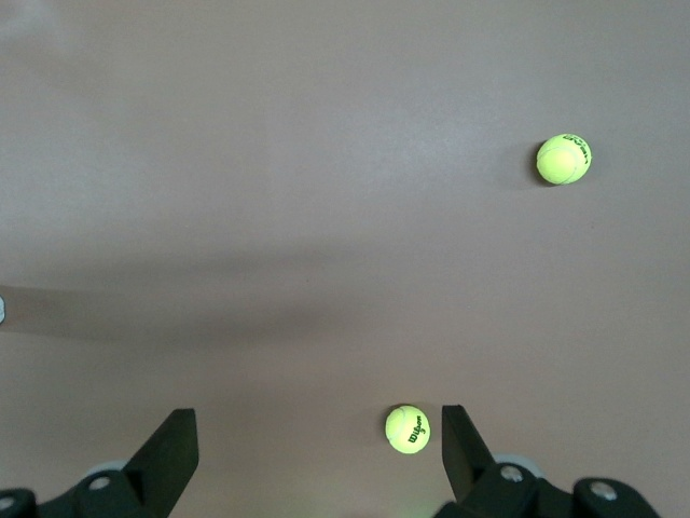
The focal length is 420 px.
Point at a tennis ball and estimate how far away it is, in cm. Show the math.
Position in the image: (564, 157)
Opposite edges: (564, 134), (564, 183)
Apparent size = 183 - 134 = 49 px
Real size ≈ 6.4 cm
Depth = focal length * real size / apparent size = 420 * 6.4 / 49 = 54.9 cm
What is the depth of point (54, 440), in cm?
69.3
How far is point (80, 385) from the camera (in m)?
0.675
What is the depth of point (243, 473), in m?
0.693
